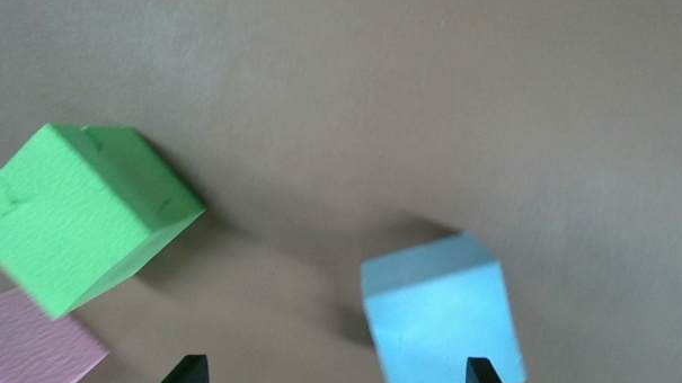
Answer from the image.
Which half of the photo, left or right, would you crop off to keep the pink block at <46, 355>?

right

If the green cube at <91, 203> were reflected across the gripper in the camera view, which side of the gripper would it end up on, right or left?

right

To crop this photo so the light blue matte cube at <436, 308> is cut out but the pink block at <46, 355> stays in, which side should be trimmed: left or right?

right

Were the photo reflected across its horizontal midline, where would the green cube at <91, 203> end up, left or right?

left

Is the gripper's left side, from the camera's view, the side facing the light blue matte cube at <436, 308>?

no

